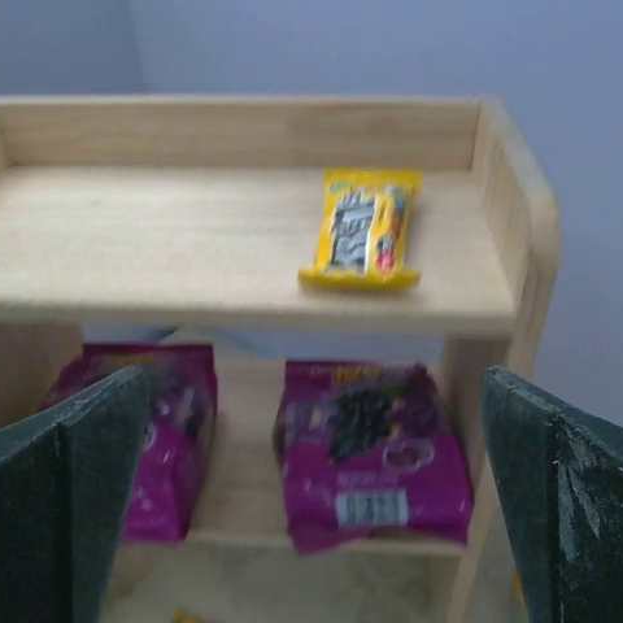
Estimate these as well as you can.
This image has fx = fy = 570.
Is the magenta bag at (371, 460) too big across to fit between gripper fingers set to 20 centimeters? no
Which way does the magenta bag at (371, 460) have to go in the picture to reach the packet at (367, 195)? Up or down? up
